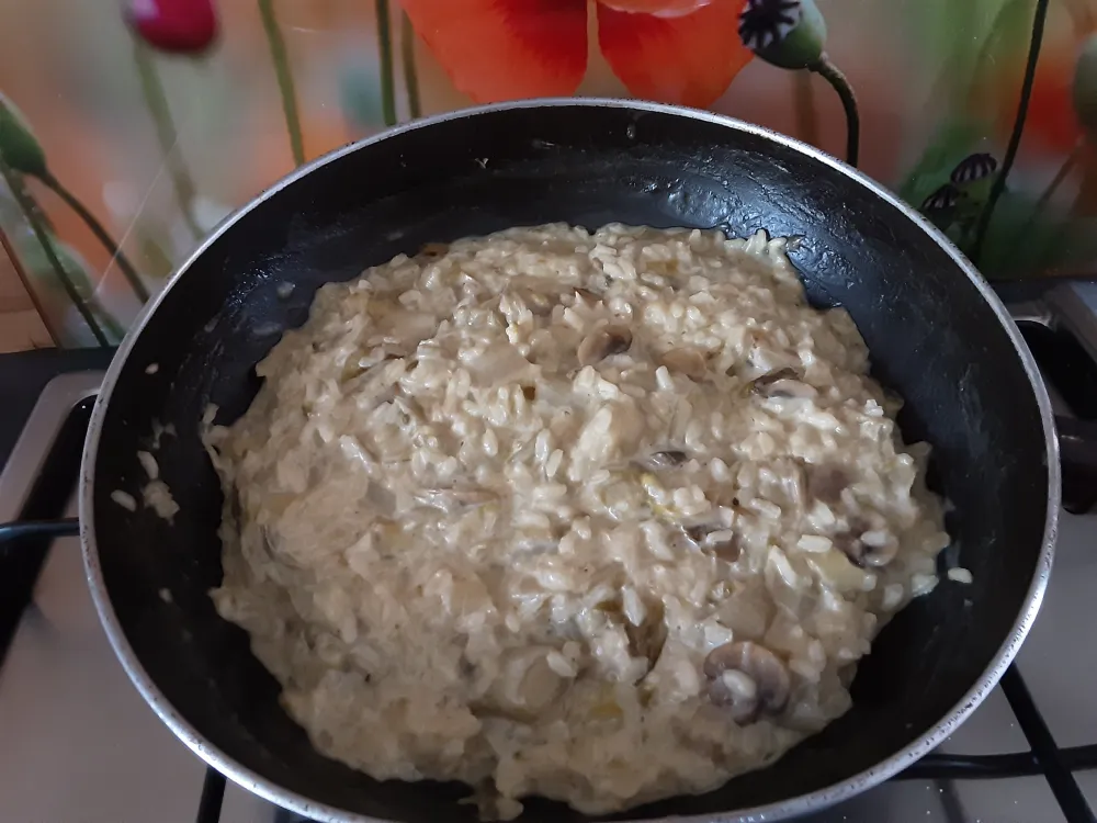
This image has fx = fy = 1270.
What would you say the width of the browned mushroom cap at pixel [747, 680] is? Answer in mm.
Around 26 millimeters across.
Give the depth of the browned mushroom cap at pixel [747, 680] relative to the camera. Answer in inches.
13.9 inches from the camera.
